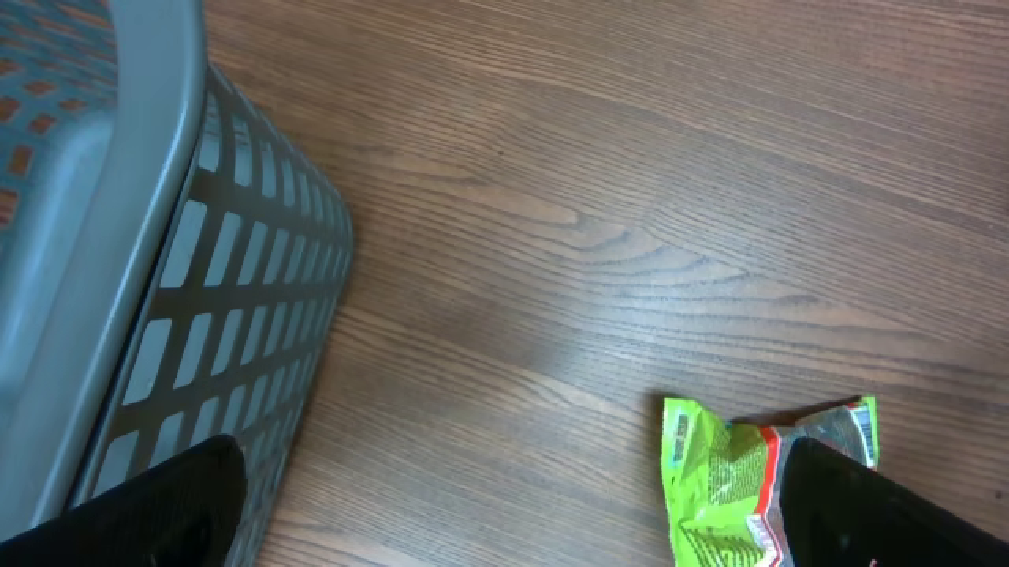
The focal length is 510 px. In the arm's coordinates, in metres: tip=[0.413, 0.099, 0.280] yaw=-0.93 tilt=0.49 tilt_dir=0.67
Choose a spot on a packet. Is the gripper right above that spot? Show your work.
Packet: at (722, 457)
Spot straight below the gripper: (511, 345)
Gap right in the picture ≈ 0.147 m
Gap up in the picture ≈ -0.074 m
Picture right, in the arm's axes = (cos(yaw), sin(yaw)) = (cos(-0.93), sin(-0.93)) = (0.598, -0.802)
Picture up, in the arm's axes = (-sin(yaw), cos(yaw)) = (0.802, 0.598)
Move = gap right × picture right + gap up × picture up = 0.147 × (0.598, -0.802) + (-0.074) × (0.802, 0.598) = (0.029, -0.162) m
Goal = tip + move = (0.413, 0.099) + (0.029, -0.162) = (0.442, -0.063) m
Distance to move = √(0.029² + (-0.162)²) = 0.165 m
Lined up (within 0.02 m)? 0.165 ≥ 0.02, so no
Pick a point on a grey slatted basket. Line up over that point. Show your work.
Grey slatted basket: at (208, 363)
Spot straight below the gripper: (511, 345)
Gap right in the picture ≈ -0.110 m
Gap up in the picture ≈ 0.008 m, after correcting for the viewing angle (in raw pixels, the point is below the landing spot)
Picture right, in the arm's axes = (cos(yaw), sin(yaw)) = (cos(-0.93), sin(-0.93)) = (0.598, -0.802)
Picture up, in the arm's axes = (-sin(yaw), cos(yaw)) = (0.802, 0.598)
Move = gap right × picture right + gap up × picture up = -0.110 × (0.598, -0.802) + 0.008 × (0.802, 0.598) = (-0.059, 0.093) m
Goal = tip + move = (0.413, 0.099) + (-0.059, 0.093) = (0.354, 0.192) m
Distance to move = √((-0.059)² + 0.093²) = 0.110 m
Lined up to begin with (within 0.02 m)? 0.110 ≥ 0.02, so no
